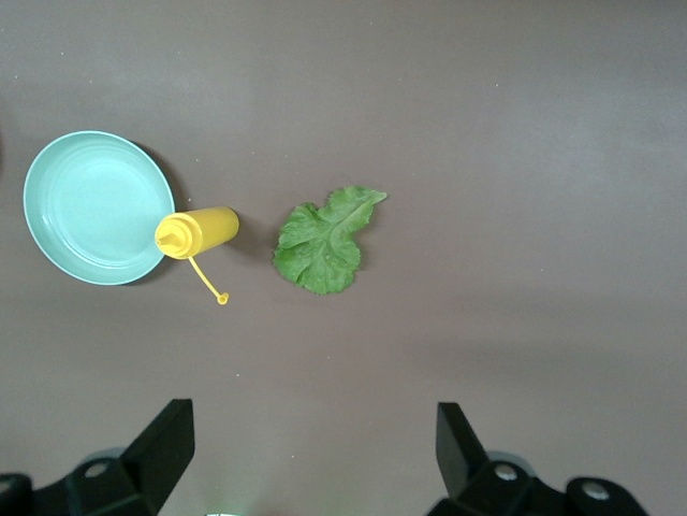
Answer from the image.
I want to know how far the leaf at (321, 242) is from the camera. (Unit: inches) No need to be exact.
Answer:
approximately 21 inches
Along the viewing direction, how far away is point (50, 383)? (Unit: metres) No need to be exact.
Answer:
approximately 0.61 metres
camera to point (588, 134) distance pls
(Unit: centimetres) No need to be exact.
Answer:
approximately 52 centimetres
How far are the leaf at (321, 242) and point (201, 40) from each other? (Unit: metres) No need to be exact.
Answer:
approximately 0.29 metres
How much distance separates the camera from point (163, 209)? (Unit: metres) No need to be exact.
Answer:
approximately 0.54 metres
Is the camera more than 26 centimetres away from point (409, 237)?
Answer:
yes
